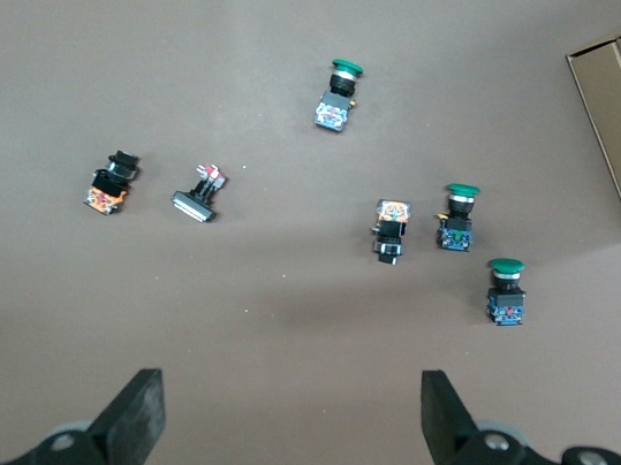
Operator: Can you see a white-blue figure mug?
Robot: No.
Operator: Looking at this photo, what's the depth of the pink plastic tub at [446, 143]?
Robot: Not in this picture.
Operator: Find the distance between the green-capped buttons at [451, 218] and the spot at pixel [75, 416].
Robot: About 21.9 inches.
